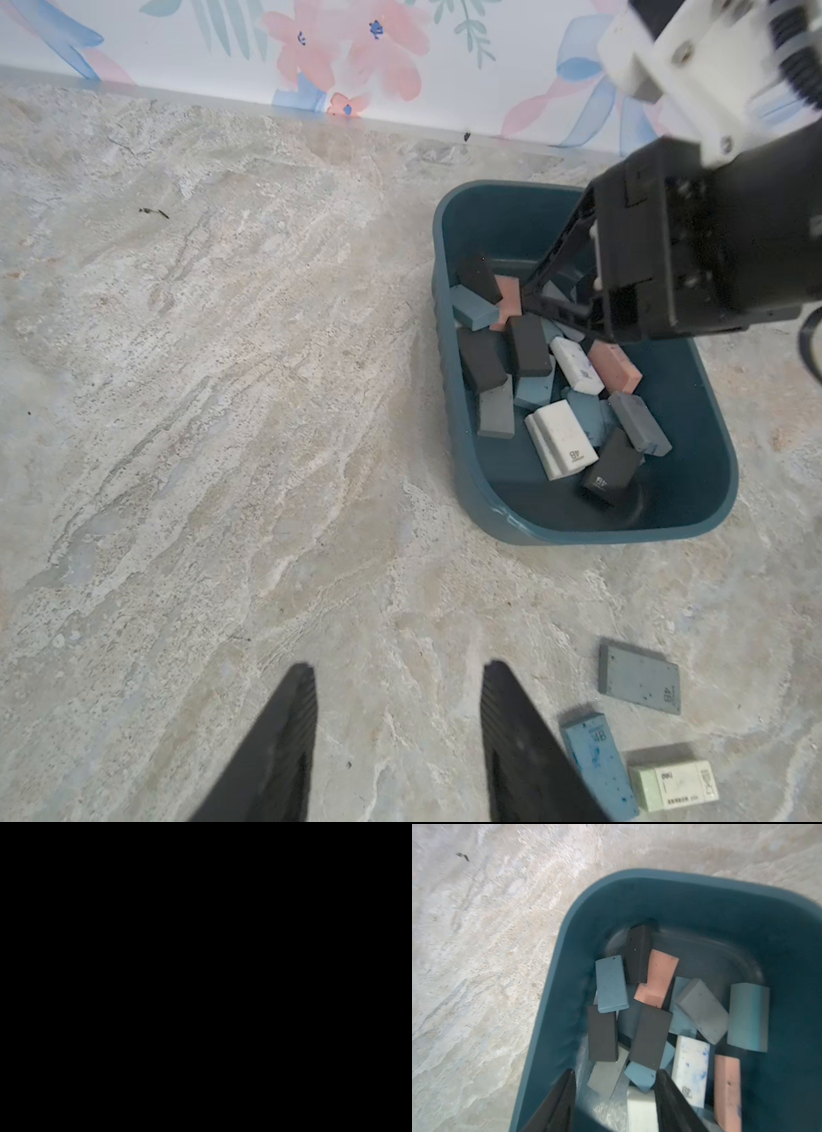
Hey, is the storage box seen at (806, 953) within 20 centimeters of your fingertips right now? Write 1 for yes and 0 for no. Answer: 1
